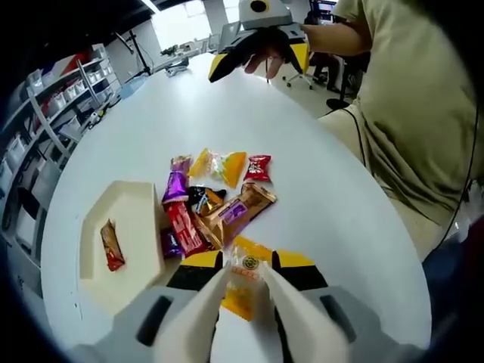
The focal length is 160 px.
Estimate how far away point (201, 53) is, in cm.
232.2
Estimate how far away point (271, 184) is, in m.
0.19
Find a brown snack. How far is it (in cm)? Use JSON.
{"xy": [225, 222], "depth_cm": 15.6}
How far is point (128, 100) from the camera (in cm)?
70.7
